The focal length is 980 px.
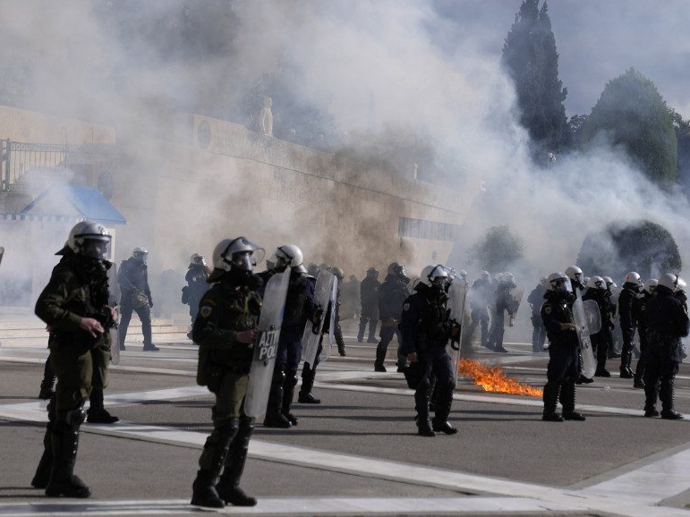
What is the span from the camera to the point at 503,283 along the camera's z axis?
73.7 feet

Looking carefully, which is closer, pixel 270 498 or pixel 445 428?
pixel 270 498

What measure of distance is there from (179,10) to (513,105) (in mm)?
22475

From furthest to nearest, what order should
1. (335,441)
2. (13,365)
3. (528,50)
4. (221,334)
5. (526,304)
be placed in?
(528,50) > (526,304) > (13,365) > (335,441) > (221,334)

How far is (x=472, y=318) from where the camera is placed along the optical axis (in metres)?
21.0

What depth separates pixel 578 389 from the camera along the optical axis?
13756mm

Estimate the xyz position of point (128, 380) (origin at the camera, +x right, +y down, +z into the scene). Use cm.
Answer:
(-269, 152, 1229)

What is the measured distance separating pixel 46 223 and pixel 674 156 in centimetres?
2871

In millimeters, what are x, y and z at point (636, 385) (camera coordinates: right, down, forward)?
(4276, 1870, 14280)

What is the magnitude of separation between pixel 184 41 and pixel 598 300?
61.9 feet

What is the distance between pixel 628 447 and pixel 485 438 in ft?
4.05

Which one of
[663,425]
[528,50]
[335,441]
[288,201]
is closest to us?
[335,441]

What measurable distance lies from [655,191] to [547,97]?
11.5m

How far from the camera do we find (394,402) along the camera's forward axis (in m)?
11.1

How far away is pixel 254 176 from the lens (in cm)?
3255

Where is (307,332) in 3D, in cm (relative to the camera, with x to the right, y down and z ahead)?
(-38, 75, 1000)

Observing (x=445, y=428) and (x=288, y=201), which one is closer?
(x=445, y=428)

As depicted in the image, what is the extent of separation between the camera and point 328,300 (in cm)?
1022

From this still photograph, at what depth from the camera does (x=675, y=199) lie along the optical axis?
42.2m

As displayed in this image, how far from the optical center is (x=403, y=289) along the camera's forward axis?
17.4 meters

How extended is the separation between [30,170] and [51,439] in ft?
68.6

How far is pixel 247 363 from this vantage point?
5.45 meters

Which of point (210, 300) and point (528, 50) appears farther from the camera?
point (528, 50)
